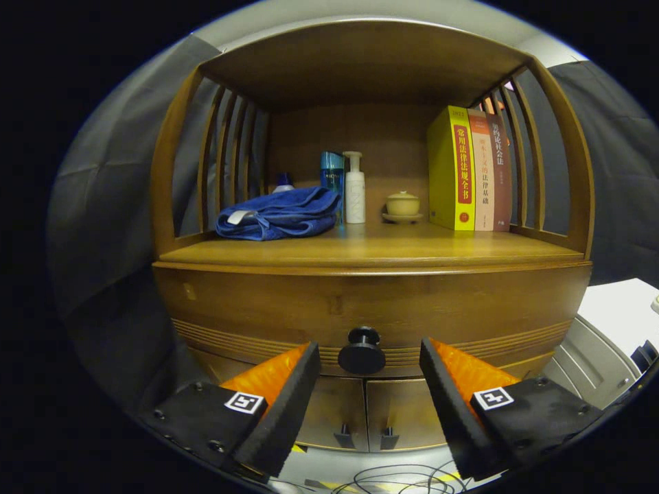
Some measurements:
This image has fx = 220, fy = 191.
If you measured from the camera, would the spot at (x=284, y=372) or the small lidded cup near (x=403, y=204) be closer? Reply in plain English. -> The nearer to the camera, of the spot at (x=284, y=372) and the small lidded cup near (x=403, y=204), is the spot at (x=284, y=372).
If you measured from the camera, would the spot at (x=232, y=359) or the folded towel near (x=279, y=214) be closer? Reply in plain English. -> The nearer to the camera, of the spot at (x=232, y=359) and the folded towel near (x=279, y=214), is the spot at (x=232, y=359).
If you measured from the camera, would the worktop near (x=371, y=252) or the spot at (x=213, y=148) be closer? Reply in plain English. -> The nearer to the camera, of the worktop near (x=371, y=252) and the spot at (x=213, y=148), is the worktop near (x=371, y=252).
